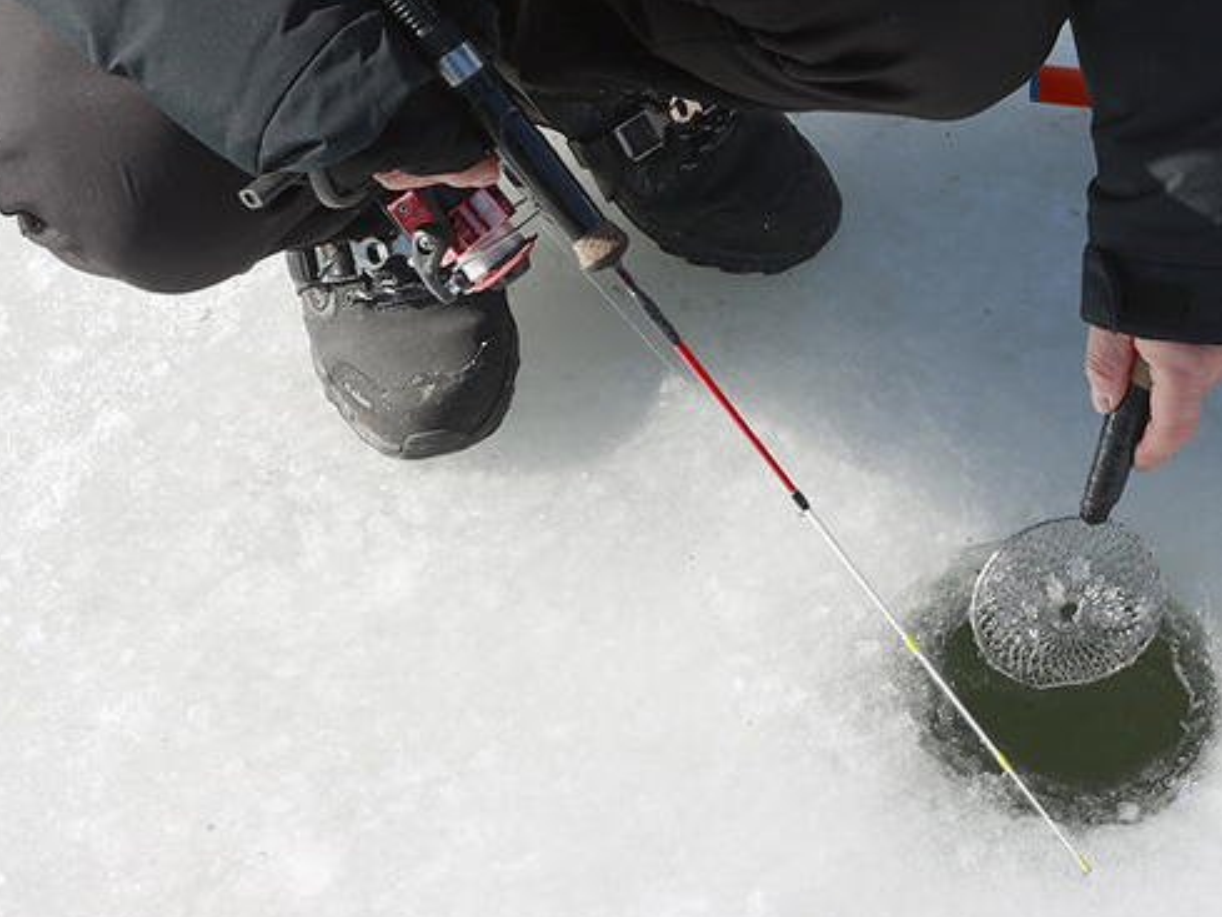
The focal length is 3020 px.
Operator: I need to know which of the gray snow boot at (x=715, y=181) and the jacket cuff at (x=1190, y=301) is farther from the camera.
Robot: gray snow boot
Operator: Let me know the depth of the black snow pant at (x=588, y=31). (Unit: meters) A rough figure will do.
Robot: 1.7
